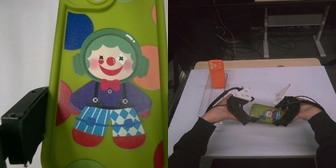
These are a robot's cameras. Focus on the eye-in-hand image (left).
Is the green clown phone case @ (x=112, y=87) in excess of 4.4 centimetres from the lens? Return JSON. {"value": true}
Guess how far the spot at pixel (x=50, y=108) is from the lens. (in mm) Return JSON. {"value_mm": 85}
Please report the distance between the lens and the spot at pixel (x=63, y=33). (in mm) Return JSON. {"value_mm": 95}
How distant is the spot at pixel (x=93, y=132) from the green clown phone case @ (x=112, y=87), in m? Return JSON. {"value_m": 0.03}
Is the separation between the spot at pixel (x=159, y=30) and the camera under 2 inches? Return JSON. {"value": false}
